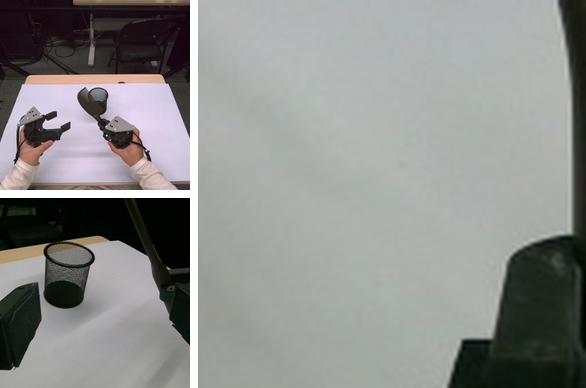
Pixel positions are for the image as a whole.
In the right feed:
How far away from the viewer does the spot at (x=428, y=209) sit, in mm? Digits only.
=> 316
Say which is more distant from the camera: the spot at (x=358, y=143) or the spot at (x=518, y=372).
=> spot at (x=358, y=143)
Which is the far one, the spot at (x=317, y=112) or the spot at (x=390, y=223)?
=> spot at (x=317, y=112)
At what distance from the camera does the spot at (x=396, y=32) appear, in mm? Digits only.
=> 424
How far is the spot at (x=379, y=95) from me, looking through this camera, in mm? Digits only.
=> 377
